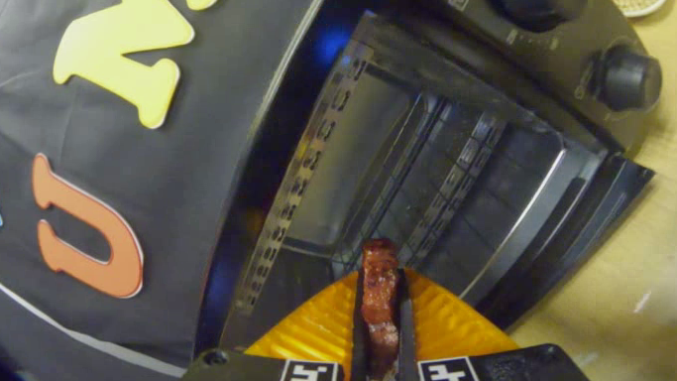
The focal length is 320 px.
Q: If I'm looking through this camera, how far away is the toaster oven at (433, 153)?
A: 266 millimeters.
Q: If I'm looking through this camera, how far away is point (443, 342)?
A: 83 millimeters.
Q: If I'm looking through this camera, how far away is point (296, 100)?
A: 89 millimeters.
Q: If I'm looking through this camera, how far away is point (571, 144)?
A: 136 millimeters.
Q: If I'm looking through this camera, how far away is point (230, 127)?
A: 453 millimeters.
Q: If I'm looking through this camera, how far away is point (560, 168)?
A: 146 millimeters.
